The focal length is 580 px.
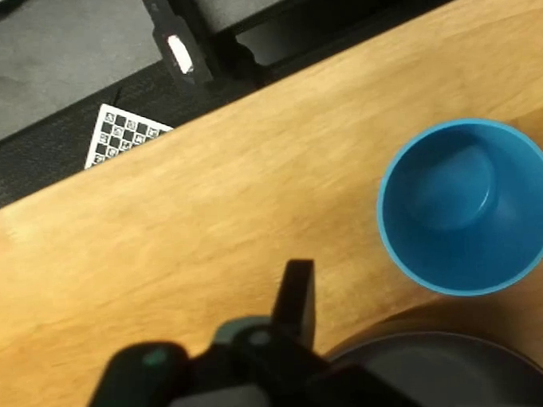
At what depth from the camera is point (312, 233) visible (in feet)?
1.114

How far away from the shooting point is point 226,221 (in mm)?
348

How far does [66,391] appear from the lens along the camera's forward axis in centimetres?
38.4

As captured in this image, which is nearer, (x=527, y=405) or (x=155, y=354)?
(x=155, y=354)

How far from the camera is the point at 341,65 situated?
320mm

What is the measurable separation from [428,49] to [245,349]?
0.799ft

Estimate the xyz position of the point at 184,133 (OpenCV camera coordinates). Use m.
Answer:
(-0.048, -0.040, 0.344)

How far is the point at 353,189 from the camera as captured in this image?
1.085 ft

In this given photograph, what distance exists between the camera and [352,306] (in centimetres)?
34.3

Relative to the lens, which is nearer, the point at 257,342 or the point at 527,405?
the point at 257,342

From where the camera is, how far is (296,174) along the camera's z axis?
336 mm

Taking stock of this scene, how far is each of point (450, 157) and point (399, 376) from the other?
134 mm

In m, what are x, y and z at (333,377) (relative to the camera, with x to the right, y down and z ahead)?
(0.010, 0.028, 0.094)

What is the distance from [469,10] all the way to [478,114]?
55 mm

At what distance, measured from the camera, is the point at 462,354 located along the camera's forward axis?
1.045 ft

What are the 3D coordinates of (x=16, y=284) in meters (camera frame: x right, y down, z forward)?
(-0.151, 0.049, 0.378)

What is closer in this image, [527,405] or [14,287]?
[527,405]

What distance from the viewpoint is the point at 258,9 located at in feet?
1.073

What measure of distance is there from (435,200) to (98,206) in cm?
19.5

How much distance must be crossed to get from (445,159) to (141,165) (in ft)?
0.567

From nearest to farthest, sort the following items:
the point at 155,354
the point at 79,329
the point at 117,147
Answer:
the point at 155,354 < the point at 79,329 < the point at 117,147

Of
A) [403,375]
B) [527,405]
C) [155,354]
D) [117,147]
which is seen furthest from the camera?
[117,147]

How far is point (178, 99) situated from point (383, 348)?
845mm
